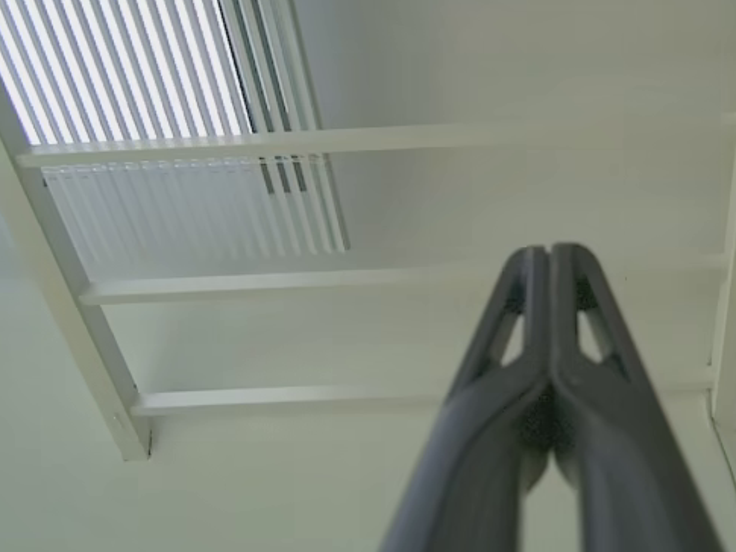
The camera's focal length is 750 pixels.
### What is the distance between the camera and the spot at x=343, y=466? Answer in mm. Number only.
1086

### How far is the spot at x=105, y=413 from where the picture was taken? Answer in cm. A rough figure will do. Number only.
111

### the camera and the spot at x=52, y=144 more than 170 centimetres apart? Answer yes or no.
no

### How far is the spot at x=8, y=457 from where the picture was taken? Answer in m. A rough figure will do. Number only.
1.21

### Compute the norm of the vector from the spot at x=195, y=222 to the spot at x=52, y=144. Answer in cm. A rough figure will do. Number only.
21

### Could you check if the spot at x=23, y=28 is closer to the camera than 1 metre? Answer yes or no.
yes

